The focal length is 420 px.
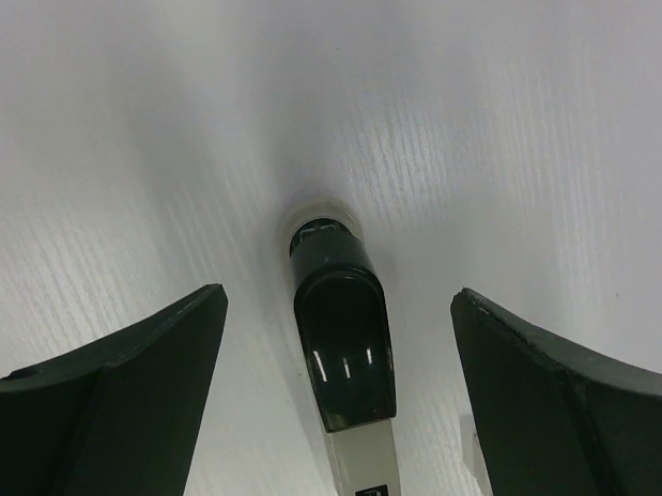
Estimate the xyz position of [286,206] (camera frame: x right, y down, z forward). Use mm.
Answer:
(-19, -17, 175)

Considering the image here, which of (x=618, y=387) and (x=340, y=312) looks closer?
(x=618, y=387)

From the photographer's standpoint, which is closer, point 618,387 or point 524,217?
point 618,387

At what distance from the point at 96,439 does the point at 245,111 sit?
12.6 centimetres

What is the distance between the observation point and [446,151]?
0.177 m

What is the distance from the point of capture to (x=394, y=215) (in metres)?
0.181

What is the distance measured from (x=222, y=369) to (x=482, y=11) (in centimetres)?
18.8

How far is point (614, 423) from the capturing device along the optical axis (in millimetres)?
62

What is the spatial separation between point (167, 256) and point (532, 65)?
0.565 ft

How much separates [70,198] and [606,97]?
229 millimetres

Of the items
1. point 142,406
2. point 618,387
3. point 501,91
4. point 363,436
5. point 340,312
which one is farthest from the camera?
point 501,91

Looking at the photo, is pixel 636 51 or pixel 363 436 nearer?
pixel 363 436

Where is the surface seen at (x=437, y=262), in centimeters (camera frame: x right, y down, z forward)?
(4.8, 0.7, 18.9)

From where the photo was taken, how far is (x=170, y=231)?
17.2 centimetres

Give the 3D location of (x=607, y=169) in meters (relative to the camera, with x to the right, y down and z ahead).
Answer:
(0.126, -0.036, 0.188)

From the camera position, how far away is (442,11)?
0.536ft

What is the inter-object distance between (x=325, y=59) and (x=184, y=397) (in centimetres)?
13.0

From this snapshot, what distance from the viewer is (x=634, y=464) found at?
59mm

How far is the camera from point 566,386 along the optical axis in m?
0.075

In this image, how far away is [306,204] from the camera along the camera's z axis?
0.175 m

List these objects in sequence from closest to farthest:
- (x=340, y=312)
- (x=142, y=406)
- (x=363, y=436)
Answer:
1. (x=142, y=406)
2. (x=340, y=312)
3. (x=363, y=436)

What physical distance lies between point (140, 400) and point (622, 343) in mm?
228

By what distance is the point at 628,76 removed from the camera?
0.586 ft
